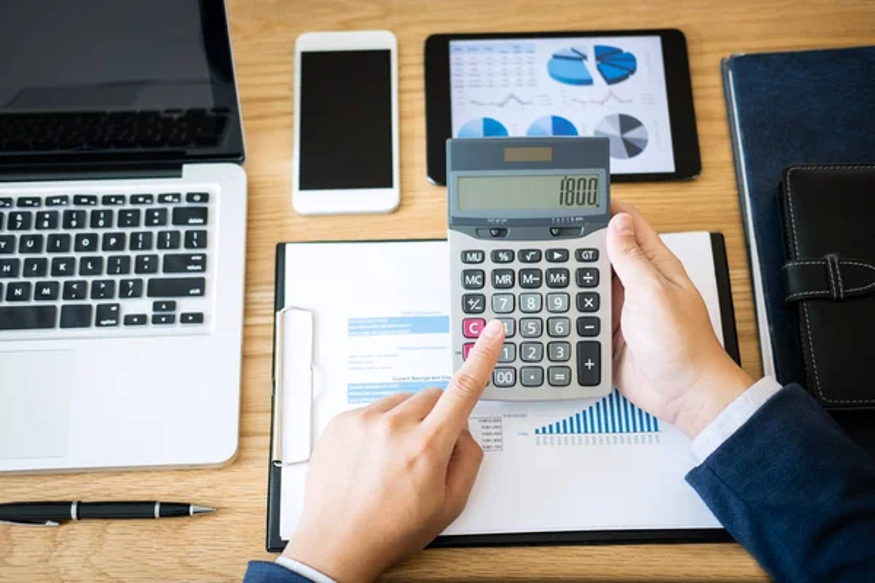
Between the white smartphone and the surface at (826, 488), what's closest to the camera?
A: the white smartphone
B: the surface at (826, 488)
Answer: B
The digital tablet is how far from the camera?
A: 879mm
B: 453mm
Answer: A
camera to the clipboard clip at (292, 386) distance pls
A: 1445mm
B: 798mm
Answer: B
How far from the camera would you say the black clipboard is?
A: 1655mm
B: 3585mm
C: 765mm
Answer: C
